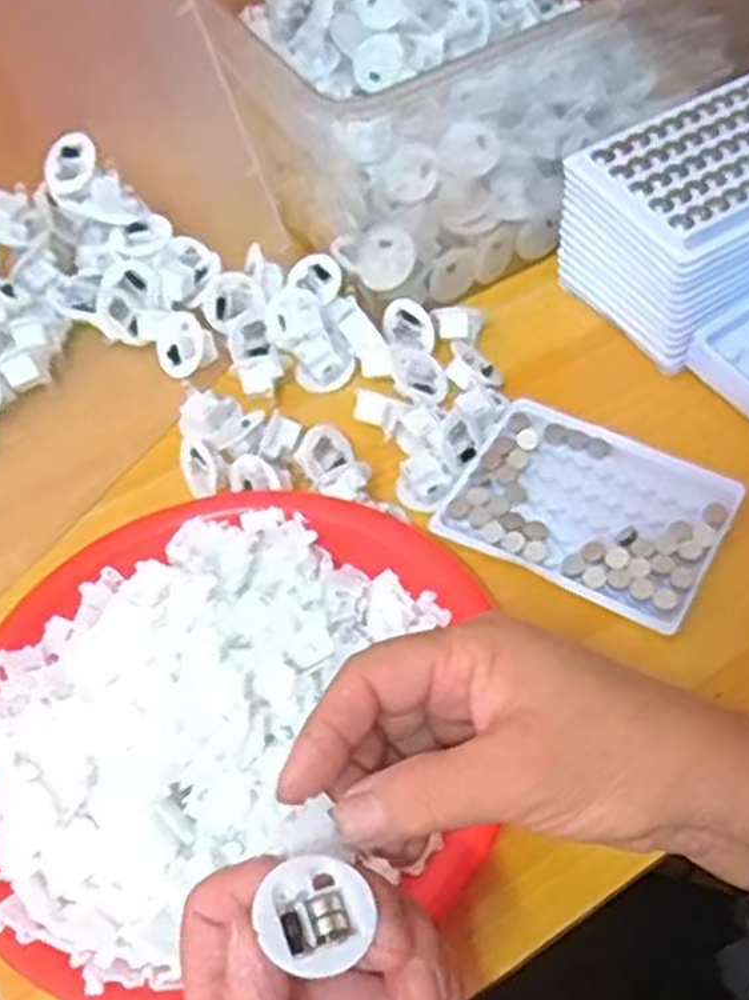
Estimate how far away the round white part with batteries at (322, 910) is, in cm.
25.9
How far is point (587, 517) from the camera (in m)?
0.45
